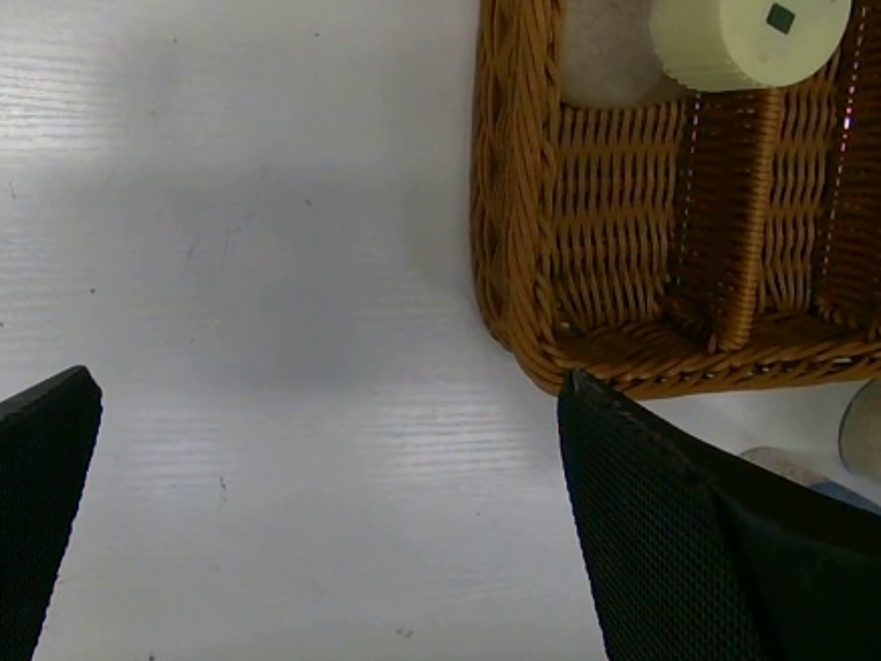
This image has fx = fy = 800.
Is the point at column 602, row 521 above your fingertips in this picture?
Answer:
no
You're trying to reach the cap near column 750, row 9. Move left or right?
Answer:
right
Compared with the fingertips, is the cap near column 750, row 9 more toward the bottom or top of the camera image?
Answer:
top
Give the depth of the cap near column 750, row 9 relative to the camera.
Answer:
22.5 cm
